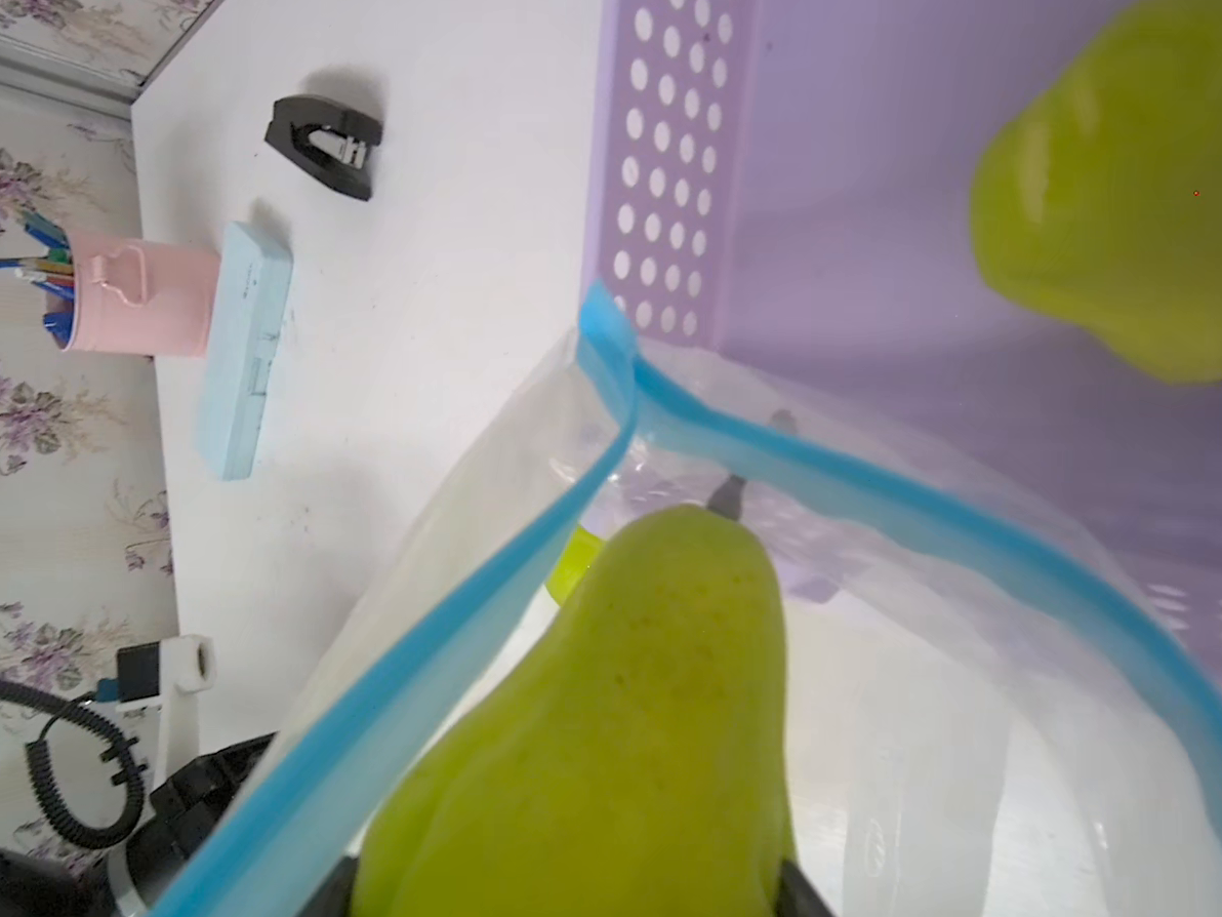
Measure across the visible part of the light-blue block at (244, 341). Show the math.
Real span ≈ 19.6 cm
Edges: (226, 479), (260, 232)
Apparent span = √((260 - 226)² + (479 - 232)²) = 249 px
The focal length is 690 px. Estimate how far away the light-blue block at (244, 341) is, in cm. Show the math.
Depth = focal length × real span / apparent span = 690 × 19.6 / 249 = 54.3 cm
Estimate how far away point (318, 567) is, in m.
0.537
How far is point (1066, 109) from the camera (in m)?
0.176
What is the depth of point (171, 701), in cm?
38.4
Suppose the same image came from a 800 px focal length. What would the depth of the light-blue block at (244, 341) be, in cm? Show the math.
Depth = focal length × real span / apparent span = 800 × 19.6 / 249 = 63.0 cm
